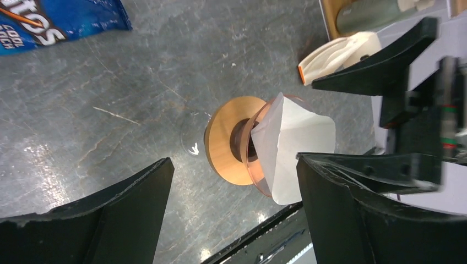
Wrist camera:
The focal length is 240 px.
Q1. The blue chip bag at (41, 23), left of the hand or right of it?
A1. My answer: left.

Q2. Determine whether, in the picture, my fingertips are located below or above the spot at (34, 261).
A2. In the picture, the fingertips are above the spot at (34, 261).

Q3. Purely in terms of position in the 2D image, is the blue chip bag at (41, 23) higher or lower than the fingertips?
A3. The blue chip bag at (41, 23) is higher in the 2D image.

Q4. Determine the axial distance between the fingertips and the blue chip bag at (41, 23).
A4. 20.1 centimetres more.

